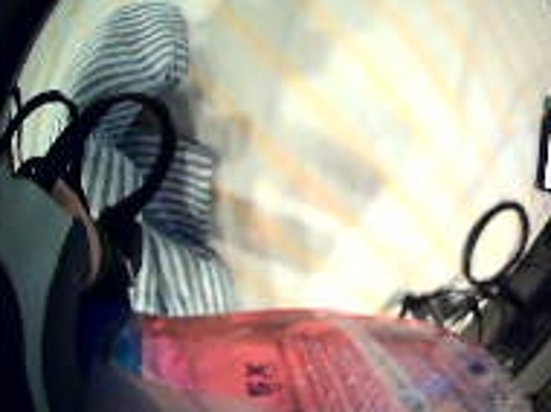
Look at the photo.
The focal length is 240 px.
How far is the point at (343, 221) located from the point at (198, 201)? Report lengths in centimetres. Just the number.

15.4

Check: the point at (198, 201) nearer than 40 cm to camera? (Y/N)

Y.

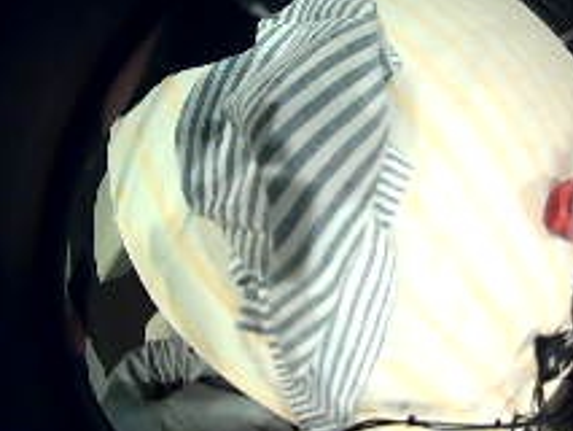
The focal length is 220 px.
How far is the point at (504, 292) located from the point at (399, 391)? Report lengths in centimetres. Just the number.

17.4

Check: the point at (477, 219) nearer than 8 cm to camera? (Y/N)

N.

